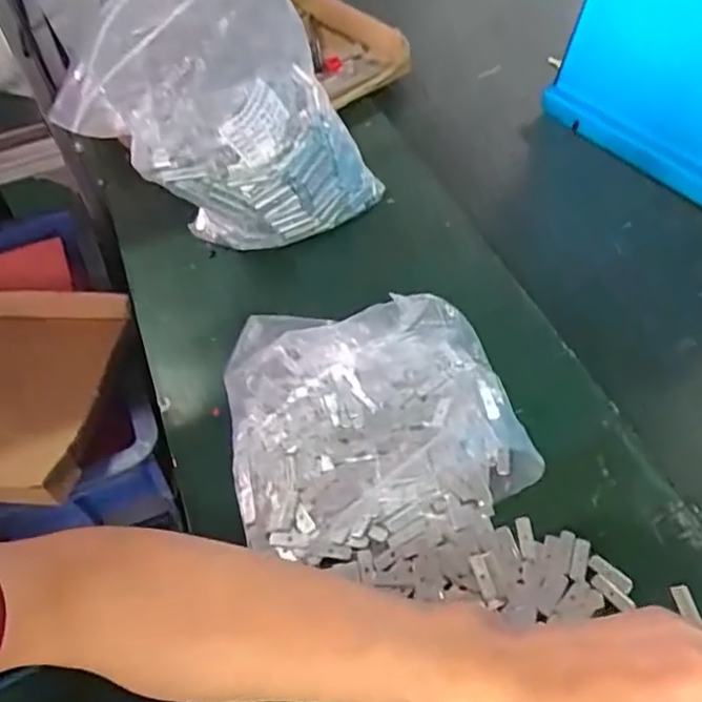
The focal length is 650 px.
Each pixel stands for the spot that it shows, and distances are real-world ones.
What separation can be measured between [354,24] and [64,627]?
2.021 ft

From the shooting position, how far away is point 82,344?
66.3 centimetres

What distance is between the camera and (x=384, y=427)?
424mm

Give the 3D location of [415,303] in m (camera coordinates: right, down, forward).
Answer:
(0.043, -0.032, 0.434)

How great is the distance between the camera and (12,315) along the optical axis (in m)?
0.65

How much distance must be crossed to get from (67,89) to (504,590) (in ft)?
1.20

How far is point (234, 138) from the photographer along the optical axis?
1.332 feet

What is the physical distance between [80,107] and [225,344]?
184 mm

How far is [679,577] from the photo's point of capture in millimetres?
359

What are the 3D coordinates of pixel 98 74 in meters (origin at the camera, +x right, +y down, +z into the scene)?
(-0.138, -0.152, 0.354)

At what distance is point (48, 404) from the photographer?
2.309ft

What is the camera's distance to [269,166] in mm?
436

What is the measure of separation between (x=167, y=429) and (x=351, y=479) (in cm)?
13.6

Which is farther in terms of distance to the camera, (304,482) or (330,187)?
(330,187)

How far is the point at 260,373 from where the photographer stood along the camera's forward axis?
1.444 feet

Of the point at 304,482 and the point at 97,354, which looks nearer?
the point at 304,482

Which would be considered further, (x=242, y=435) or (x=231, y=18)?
(x=242, y=435)

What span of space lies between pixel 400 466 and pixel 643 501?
14.6cm

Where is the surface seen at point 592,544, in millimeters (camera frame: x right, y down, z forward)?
(139, 112, 372)

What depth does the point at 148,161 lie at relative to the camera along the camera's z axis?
40.7cm

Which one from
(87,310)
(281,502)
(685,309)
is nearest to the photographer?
(281,502)

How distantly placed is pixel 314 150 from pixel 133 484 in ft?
1.09

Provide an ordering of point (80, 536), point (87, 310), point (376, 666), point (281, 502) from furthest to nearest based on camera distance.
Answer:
point (87, 310) → point (281, 502) → point (80, 536) → point (376, 666)
